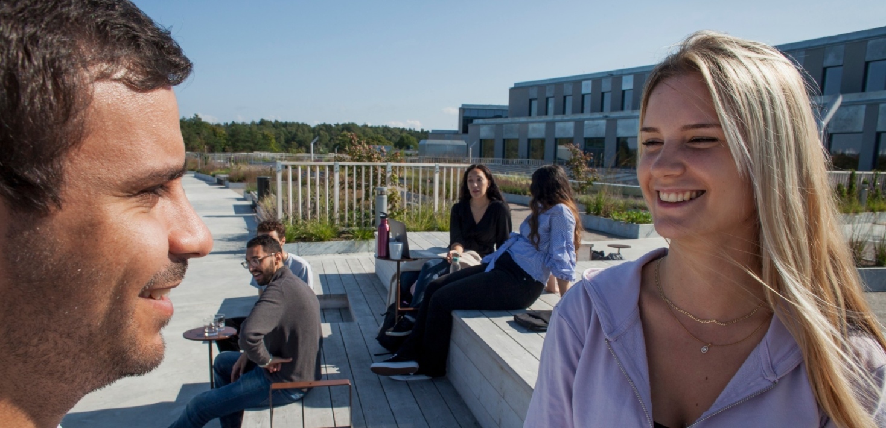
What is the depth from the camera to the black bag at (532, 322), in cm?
370.9
